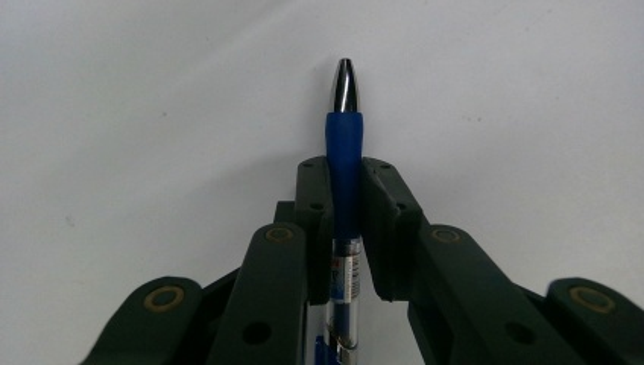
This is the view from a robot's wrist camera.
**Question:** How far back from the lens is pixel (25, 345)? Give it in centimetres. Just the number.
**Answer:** 10.7

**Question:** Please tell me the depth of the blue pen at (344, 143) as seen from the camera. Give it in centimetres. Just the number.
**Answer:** 9.0

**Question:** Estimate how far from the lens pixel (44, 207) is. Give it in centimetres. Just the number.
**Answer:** 10.4

